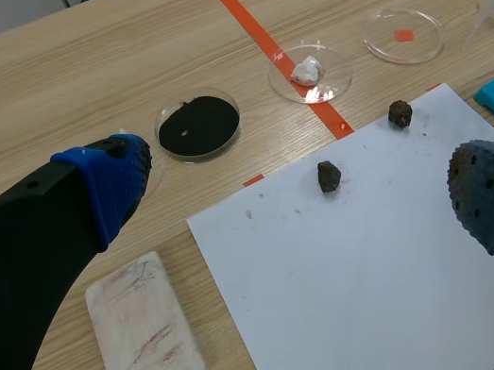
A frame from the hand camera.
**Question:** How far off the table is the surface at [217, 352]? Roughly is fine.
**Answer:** Its height is 0 centimetres.

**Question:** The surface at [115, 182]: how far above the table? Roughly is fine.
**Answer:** Its height is 22 centimetres.

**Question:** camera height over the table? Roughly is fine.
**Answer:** It's 31 centimetres up.

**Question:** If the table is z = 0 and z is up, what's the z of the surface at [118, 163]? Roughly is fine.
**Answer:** It's 22 centimetres up.

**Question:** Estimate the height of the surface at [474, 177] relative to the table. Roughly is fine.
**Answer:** It's 22 centimetres up.

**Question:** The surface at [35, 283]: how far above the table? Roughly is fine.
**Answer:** It's 23 centimetres up.

